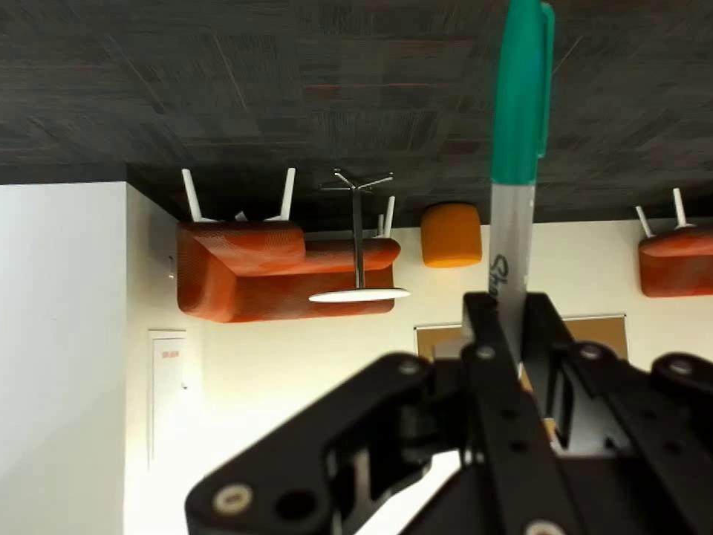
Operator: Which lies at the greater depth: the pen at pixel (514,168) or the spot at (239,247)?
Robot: the spot at (239,247)
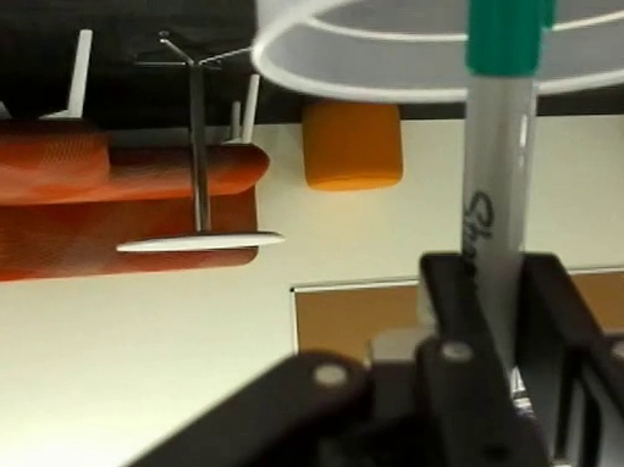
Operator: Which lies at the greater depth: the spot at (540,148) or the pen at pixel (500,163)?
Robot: the spot at (540,148)
